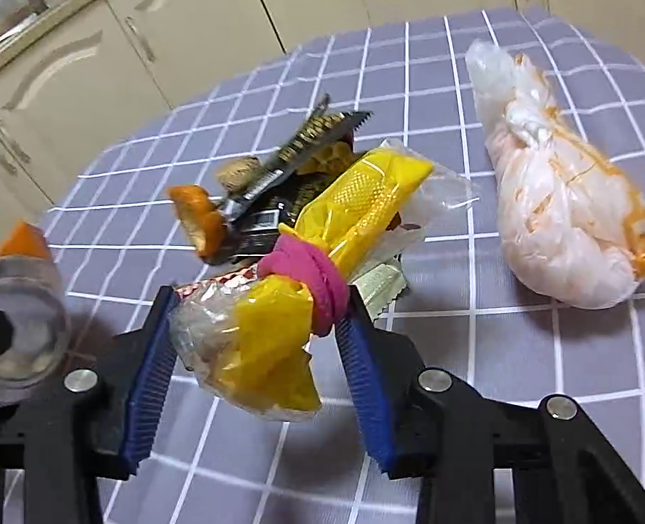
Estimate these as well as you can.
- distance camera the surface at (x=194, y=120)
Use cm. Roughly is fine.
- Depth: 33cm.
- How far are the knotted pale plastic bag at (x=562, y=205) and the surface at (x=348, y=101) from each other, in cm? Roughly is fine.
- Around 18cm, point to point.
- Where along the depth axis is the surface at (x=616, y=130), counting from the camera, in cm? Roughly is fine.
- The surface at (x=616, y=130) sits about 19cm away.
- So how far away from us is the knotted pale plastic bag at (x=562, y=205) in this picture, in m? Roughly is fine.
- It's roughly 0.13m from the lens.
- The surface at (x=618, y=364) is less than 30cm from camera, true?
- yes
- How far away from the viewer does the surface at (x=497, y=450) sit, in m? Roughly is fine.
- 0.08m or so.
